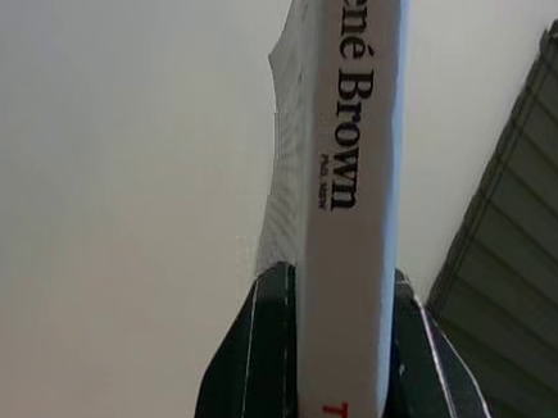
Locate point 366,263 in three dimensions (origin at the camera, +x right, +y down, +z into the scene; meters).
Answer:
(0.011, 0.007, 0.064)

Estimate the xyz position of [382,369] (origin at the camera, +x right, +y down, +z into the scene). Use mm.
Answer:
(13, 20, 66)

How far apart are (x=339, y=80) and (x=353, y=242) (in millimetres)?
20

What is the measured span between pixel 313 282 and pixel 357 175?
14 mm

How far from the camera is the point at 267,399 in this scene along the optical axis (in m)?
0.065

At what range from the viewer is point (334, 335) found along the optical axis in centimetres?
6.6

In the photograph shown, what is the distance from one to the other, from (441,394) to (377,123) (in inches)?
1.39

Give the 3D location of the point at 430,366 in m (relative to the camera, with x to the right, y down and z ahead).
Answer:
(0.020, 0.021, 0.071)

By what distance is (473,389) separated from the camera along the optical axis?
2.79 inches

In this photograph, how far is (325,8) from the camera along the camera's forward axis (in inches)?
2.48

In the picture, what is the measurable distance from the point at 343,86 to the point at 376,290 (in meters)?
0.025

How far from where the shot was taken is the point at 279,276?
3.00 inches

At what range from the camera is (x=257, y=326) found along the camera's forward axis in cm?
7.5

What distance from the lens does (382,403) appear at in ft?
0.221

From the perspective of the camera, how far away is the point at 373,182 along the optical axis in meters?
0.066

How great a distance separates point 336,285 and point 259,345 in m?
0.014

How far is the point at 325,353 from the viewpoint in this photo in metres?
0.066

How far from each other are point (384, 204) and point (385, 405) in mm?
26
